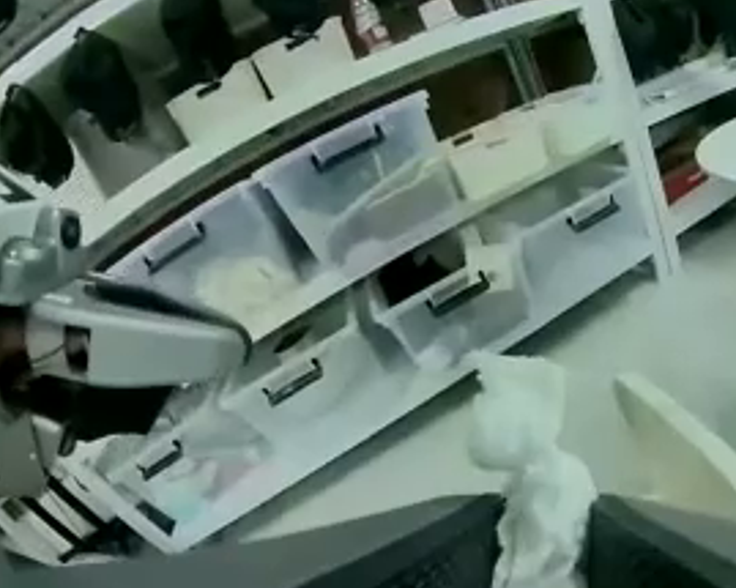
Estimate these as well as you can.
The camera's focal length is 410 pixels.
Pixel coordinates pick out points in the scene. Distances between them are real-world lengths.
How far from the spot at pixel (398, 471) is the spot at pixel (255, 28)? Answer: 1.56 metres
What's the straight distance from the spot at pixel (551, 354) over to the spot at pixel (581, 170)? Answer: 0.63 metres
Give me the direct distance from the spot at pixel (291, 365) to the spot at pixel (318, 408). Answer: 0.22 metres
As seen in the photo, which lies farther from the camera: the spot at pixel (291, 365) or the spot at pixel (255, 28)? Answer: the spot at pixel (255, 28)
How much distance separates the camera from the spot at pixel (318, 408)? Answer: 1.26 metres
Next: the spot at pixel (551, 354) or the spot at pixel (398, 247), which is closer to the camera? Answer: the spot at pixel (398, 247)
